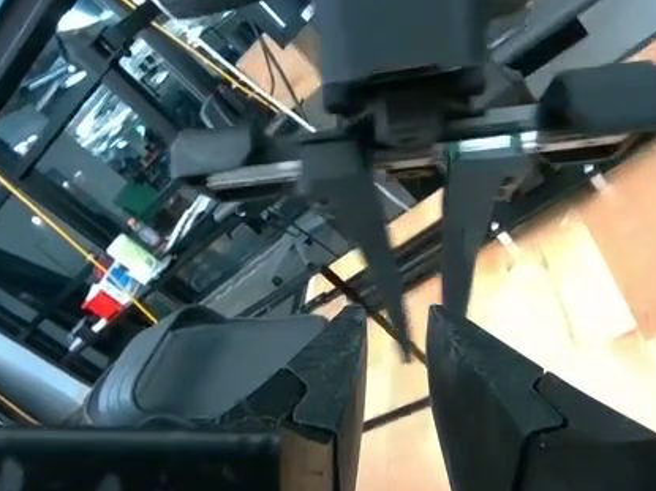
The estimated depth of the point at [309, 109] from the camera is 998mm.
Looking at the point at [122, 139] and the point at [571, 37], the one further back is the point at [122, 139].
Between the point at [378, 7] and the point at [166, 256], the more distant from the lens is the point at [166, 256].
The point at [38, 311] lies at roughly 4494mm from the camera.
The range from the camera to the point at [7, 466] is 36mm.
